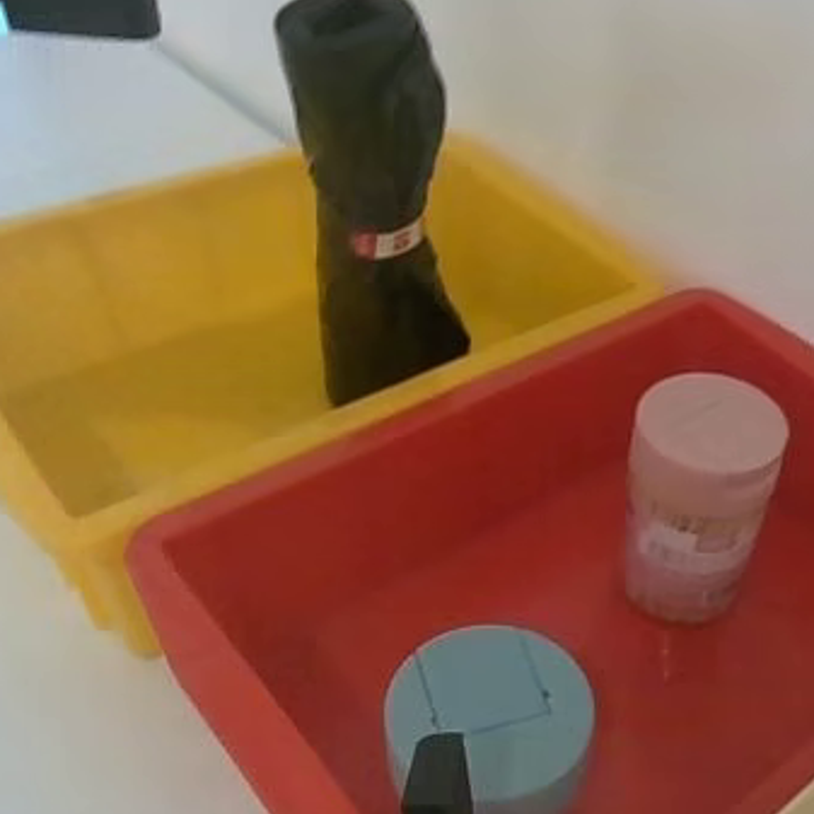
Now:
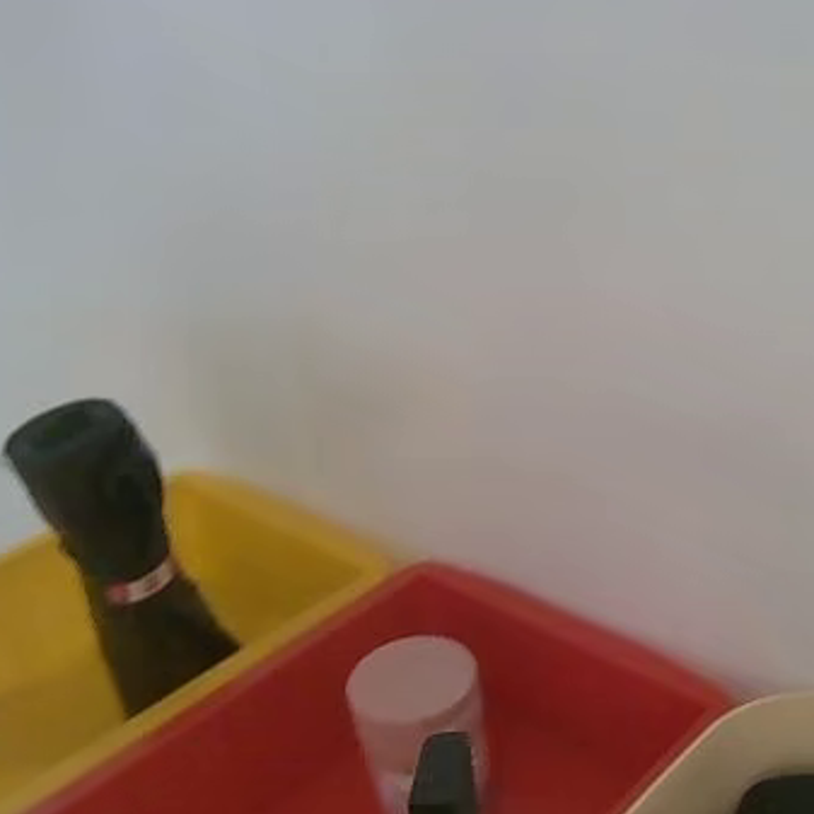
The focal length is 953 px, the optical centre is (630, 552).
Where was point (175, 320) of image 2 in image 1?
out of view
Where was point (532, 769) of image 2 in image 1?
[779, 556]
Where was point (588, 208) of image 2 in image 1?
out of view
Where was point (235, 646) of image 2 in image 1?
[465, 341]
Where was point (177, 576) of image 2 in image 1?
[424, 240]
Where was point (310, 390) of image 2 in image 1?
[612, 42]
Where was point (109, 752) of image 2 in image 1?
[349, 426]
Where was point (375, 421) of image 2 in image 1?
[689, 100]
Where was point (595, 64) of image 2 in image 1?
out of view
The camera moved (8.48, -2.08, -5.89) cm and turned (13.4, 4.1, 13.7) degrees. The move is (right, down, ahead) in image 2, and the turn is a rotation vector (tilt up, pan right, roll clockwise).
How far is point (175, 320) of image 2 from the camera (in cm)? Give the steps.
Same point in image 1: out of view, so can't triangulate
Estimated depth ≈ 49.5 cm
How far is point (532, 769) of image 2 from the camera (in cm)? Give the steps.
Same point in image 1: (779, 556)
Lens distortion: small
Corrected for the turn = (779, 556) rotated by (-13.4, -4.1, -13.7) degrees = (737, 752)
Parallax in x = 737 − 532 = 205 px
Pixels from centre = 737 − 630 = 107 px
Depth = (focal length × move right − pixels from centre × move ahead) / parallax = (953 × 8.48 − 107 × (-5.89)) / 205 = (8081.44 − (-630.23)) / 205 = 8711.67 / 205 = 42.5 cm
